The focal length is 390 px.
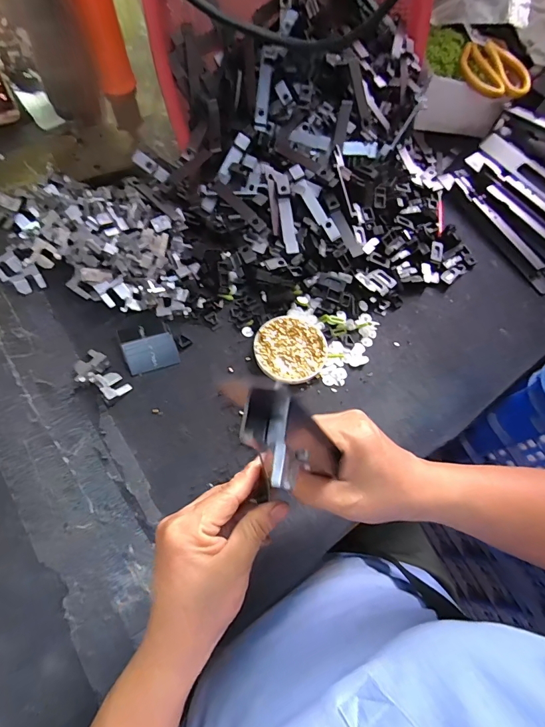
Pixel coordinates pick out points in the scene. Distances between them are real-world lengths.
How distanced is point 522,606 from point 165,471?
56.2 cm

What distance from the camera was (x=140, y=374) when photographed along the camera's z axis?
398 millimetres

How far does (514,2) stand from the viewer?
0.512m

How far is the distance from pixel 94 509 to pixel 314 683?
224mm

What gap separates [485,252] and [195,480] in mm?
461

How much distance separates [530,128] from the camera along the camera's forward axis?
21.14 inches

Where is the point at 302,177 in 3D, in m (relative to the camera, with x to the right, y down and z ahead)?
(0.036, -0.225, 0.469)

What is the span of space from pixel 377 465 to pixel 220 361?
22.2 cm

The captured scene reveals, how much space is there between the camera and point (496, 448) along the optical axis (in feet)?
1.651

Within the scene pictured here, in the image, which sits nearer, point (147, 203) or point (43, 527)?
point (43, 527)

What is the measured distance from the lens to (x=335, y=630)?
32.8 cm

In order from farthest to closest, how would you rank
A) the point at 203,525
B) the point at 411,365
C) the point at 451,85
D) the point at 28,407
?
1. the point at 451,85
2. the point at 411,365
3. the point at 28,407
4. the point at 203,525

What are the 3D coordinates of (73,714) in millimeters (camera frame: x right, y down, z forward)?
(-142, 250, 278)

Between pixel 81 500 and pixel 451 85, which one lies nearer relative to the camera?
pixel 81 500

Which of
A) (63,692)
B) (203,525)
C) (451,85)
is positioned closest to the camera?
(203,525)

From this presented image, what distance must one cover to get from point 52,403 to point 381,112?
0.532 m

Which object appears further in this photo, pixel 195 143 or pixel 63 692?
pixel 195 143

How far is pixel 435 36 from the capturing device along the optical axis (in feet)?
1.872

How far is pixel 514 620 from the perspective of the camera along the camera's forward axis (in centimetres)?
62.4

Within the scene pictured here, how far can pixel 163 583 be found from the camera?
22.8 centimetres

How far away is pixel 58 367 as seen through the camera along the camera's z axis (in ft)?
1.296

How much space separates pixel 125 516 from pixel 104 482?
0.121 feet

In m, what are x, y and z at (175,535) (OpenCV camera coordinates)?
(-0.058, 0.103, 0.232)
